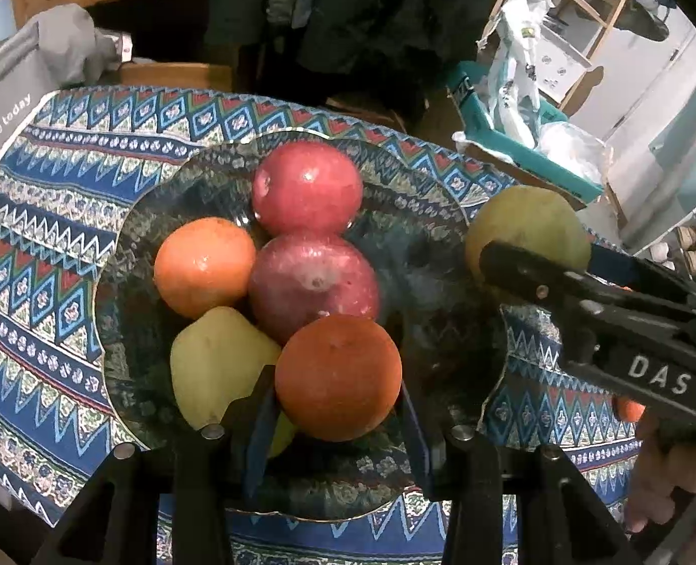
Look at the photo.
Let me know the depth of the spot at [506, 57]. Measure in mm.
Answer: 370 millimeters.
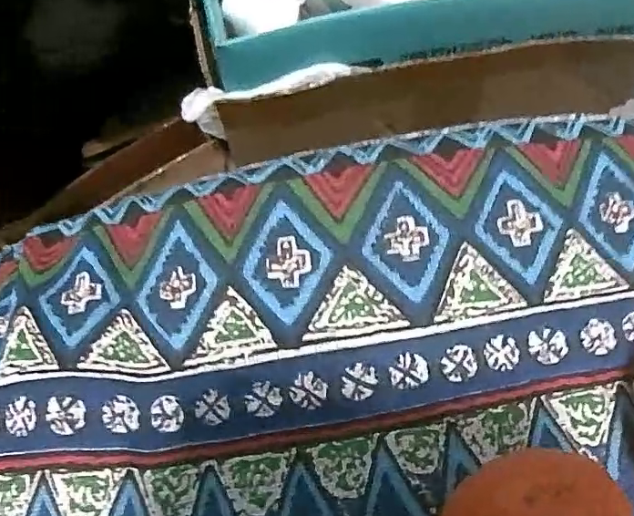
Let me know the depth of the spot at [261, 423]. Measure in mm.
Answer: 150 millimeters.
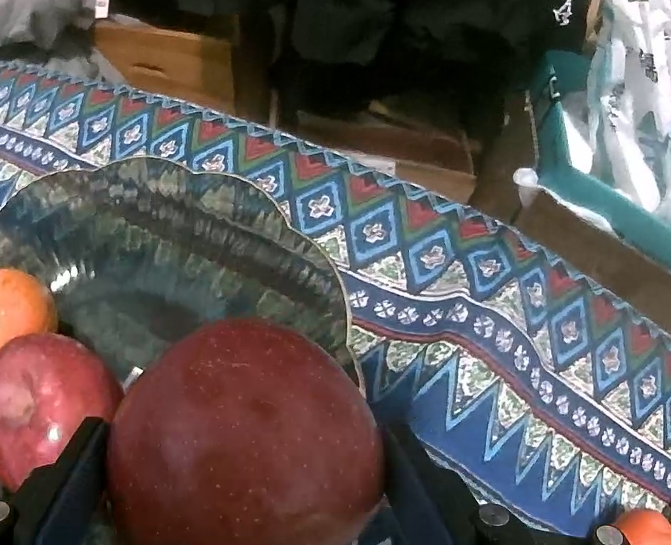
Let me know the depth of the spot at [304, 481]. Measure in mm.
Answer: 77 millimeters.
